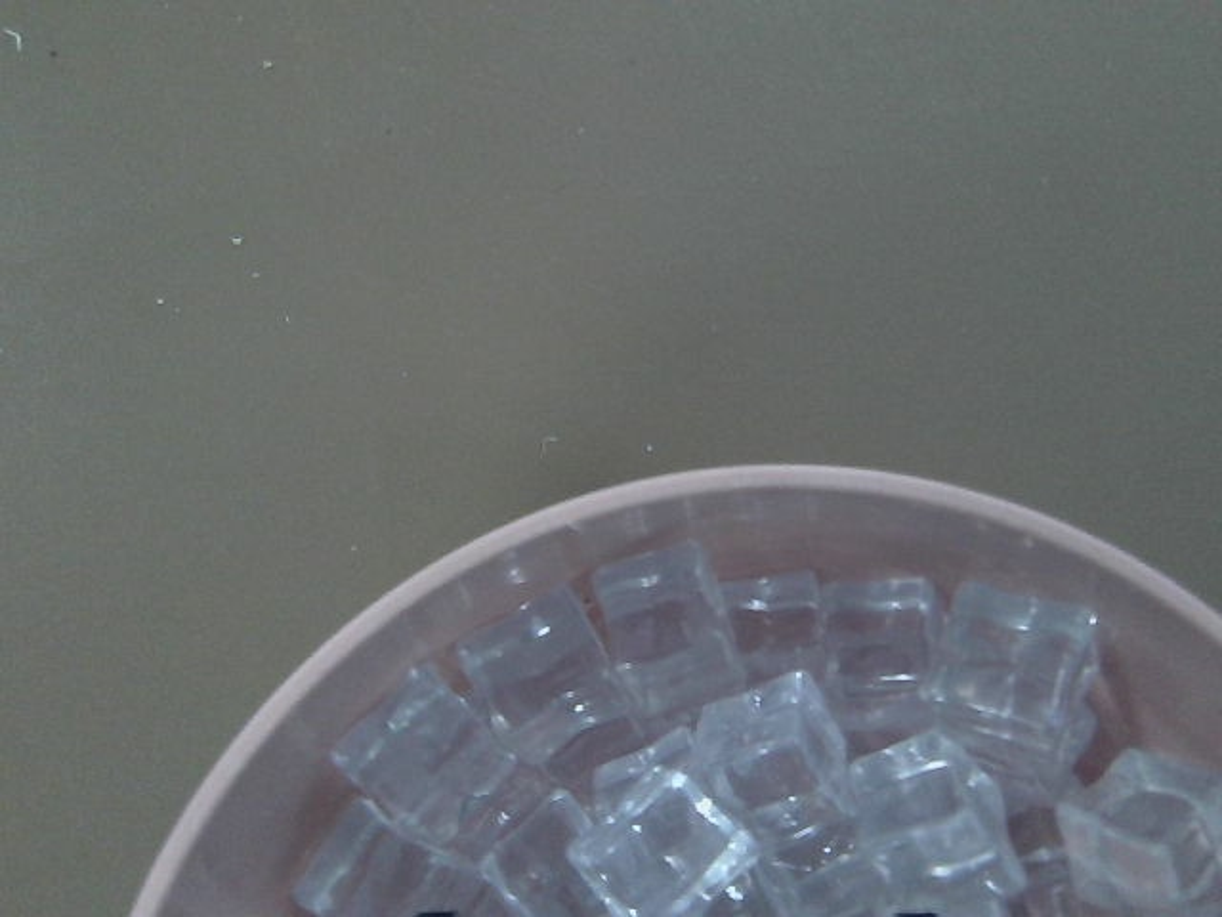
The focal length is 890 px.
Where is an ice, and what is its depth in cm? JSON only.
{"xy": [558, 705], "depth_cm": 16.5}
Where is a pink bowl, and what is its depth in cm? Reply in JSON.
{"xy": [270, 797], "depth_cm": 14.0}
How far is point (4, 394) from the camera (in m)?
0.23
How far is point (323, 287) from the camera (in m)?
0.23
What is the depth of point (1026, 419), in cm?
22.8
